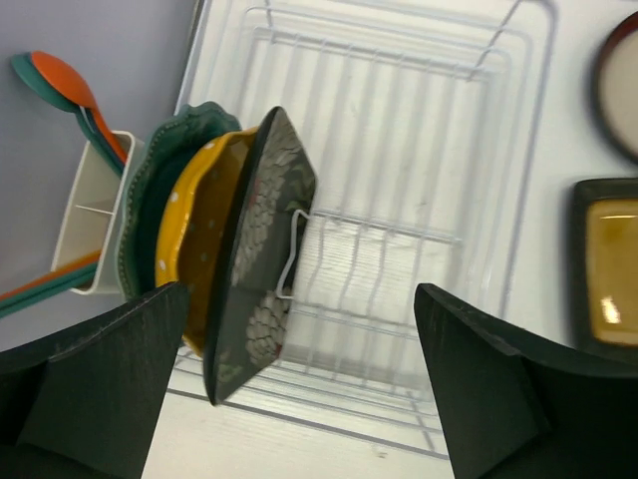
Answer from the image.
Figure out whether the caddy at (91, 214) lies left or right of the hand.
left
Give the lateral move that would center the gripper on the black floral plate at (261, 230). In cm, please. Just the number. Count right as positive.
-3.2
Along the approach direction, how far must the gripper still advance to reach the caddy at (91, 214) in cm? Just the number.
14.0
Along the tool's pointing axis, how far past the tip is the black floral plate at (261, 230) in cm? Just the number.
9.7
